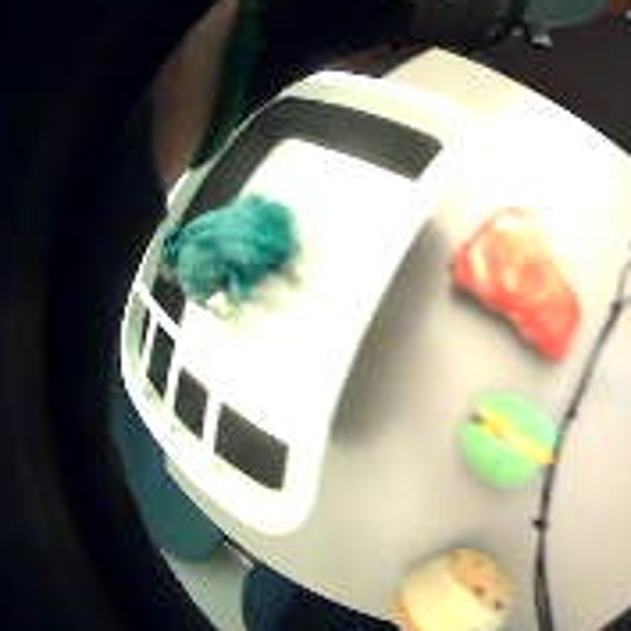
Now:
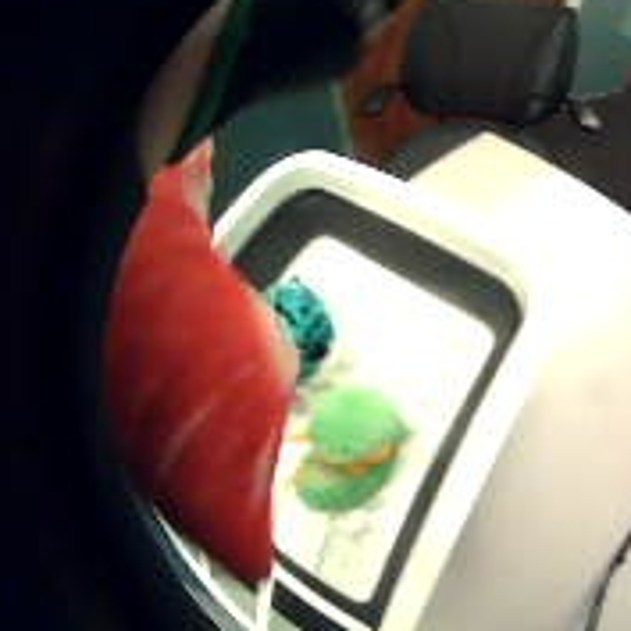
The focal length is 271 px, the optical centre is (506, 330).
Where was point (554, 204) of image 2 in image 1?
[477, 105]
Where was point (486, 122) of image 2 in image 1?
[436, 47]
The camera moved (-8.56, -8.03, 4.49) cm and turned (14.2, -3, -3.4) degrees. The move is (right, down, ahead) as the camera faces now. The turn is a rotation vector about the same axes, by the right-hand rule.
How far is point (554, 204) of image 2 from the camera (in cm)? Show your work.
In image 1: (477, 105)
Lens distortion: too large to triangulate
Depth ≈ 41.4 cm
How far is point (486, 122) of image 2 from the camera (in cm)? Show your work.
In image 1: (436, 47)
Lens distortion: too large to triangulate
Depth ≈ 84.7 cm
